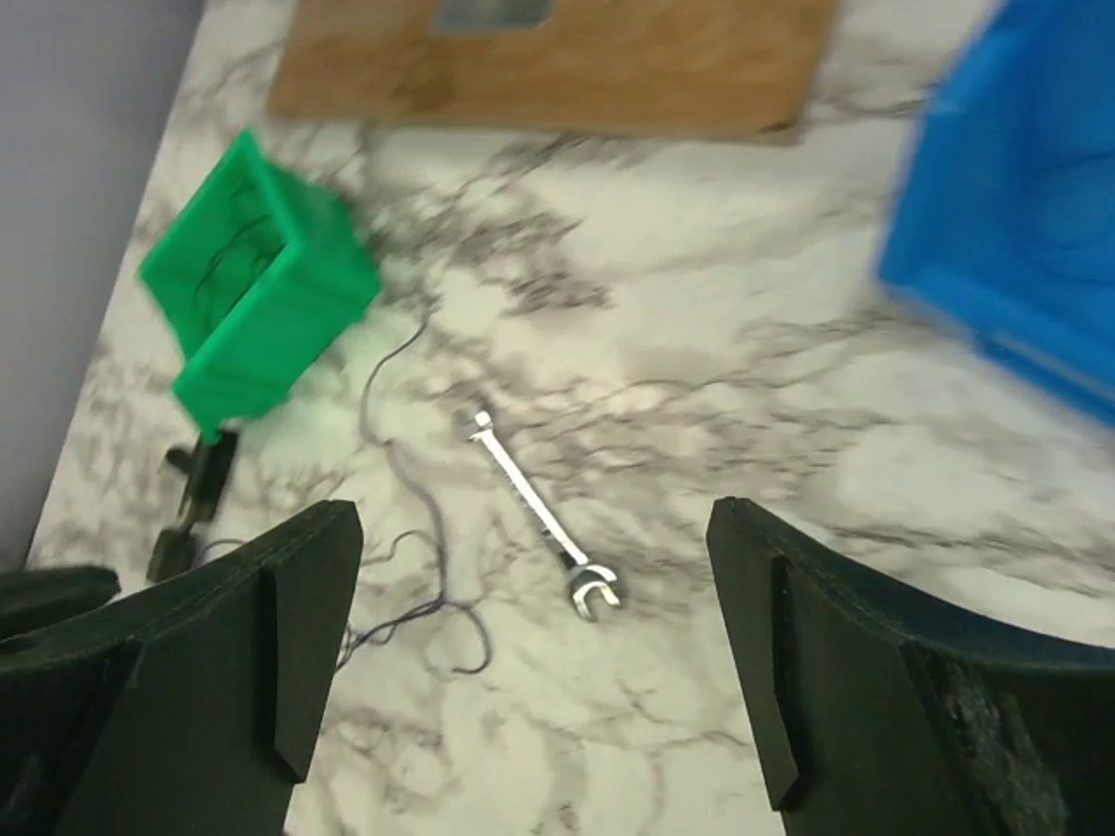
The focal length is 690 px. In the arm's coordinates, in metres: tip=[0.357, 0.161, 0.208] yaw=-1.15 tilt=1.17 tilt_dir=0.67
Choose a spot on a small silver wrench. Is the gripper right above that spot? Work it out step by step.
Small silver wrench: pixel (589, 579)
Where the gripper would land: (763, 547)
Gap right in the picture ≈ -0.089 m
Gap up in the picture ≈ -0.013 m
Picture right, in the arm's axes = (cos(yaw), sin(yaw)) = (cos(-1.15), sin(-1.15)) = (0.408, -0.913)
Picture up, in the arm's axes = (-sin(yaw), cos(yaw)) = (0.913, 0.408)
Move = gap right × picture right + gap up × picture up = -0.089 × (0.408, -0.913) + (-0.013) × (0.913, 0.408) = (-0.048, 0.076) m
New position = tip + move = (0.357, 0.161) + (-0.048, 0.076) = (0.309, 0.237) m
Length of the move = √((-0.048)² + 0.076²) = 0.090 m
Lined up (within 0.02 m)? 0.090 ≥ 0.02, so no
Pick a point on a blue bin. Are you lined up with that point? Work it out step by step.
Blue bin: pixel (1000, 244)
Where the gripper would land: (763, 547)
Gap right in the picture ≈ 0.108 m
Gap up in the picture ≈ 0.117 m
Picture right, in the arm's axes = (cos(yaw), sin(yaw)) = (cos(-1.15), sin(-1.15)) = (0.408, -0.913)
Picture up, in the arm's axes = (-sin(yaw), cos(yaw)) = (0.913, 0.408)
Move = gap right × picture right + gap up × picture up = 0.108 × (0.408, -0.913) + 0.117 × (0.913, 0.408) = (0.151, -0.051) m
New position = tip + move = (0.357, 0.161) + (0.151, -0.051) = (0.508, 0.110) m
Length of the move = √(0.151² + (-0.051)²) = 0.159 m
Lined up (within 0.02 m)? 0.159 ≥ 0.02, so no
